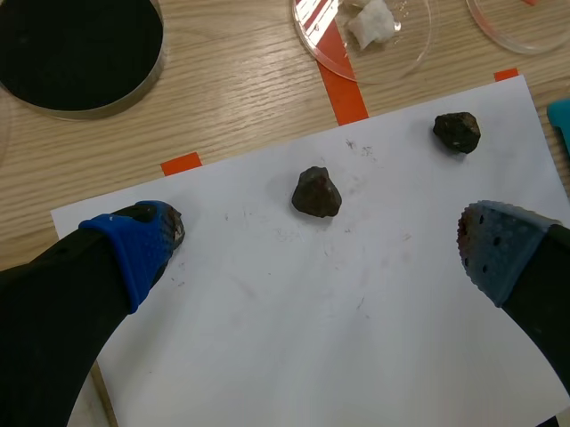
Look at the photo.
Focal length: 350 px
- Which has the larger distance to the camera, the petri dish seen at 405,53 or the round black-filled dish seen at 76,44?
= petri dish
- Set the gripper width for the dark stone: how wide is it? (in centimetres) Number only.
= 2.5
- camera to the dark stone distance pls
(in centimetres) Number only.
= 17.9
